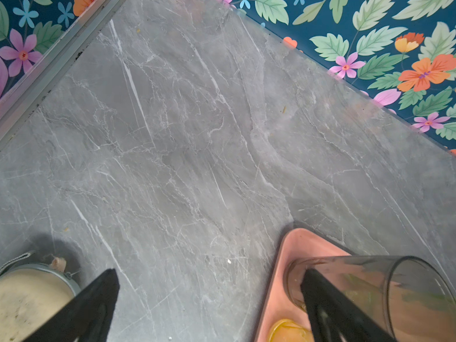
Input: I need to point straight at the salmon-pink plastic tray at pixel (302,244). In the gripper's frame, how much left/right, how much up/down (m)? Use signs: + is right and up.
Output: [0.130, -0.137]
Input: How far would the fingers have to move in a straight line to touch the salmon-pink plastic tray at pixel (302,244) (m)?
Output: 0.241
